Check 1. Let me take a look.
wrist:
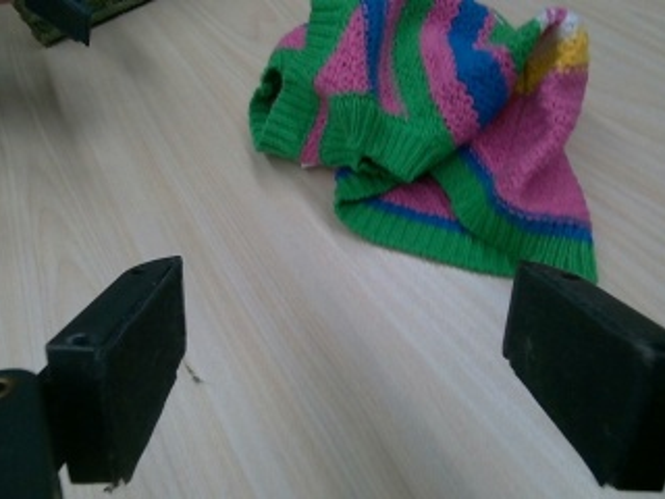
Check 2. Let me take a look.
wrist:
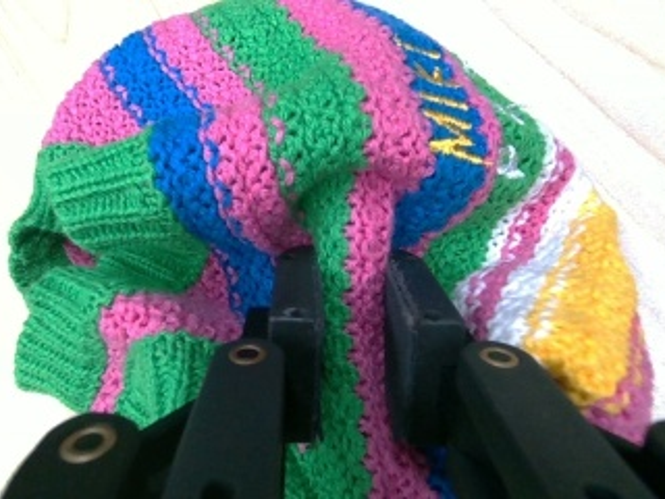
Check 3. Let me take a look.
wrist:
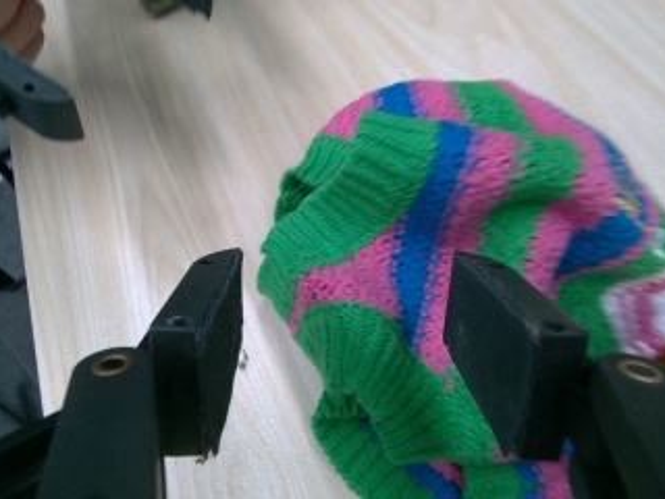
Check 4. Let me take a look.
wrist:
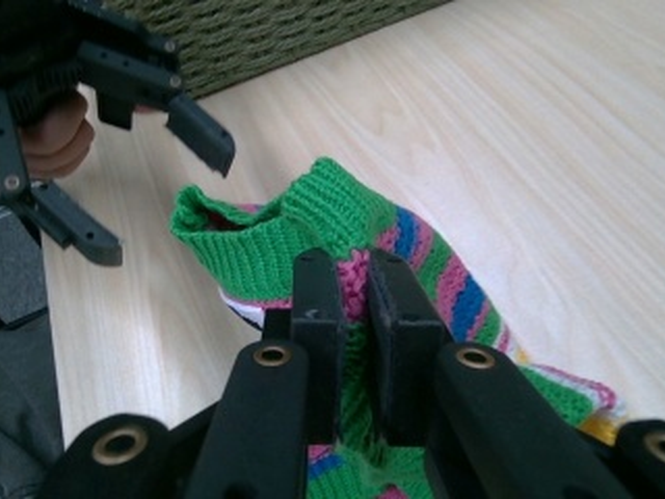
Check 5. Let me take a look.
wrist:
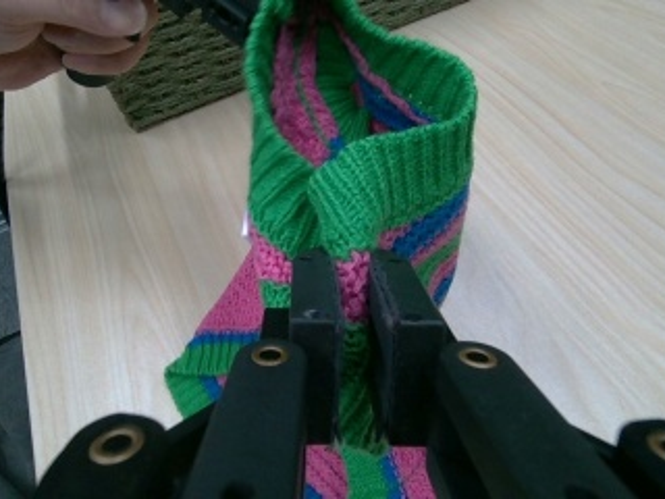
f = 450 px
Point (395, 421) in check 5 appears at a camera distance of 0.078m.
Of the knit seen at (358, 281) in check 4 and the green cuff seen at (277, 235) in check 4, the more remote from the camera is the green cuff.
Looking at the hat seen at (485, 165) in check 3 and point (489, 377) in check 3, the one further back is the hat seen at (485, 165) in check 3.
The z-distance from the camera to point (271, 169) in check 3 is 0.211m.
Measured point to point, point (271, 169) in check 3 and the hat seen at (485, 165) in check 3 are 0.113m apart.
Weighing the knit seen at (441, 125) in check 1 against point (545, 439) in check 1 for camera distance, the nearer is point (545, 439) in check 1.
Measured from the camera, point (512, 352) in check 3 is 0.076m away.
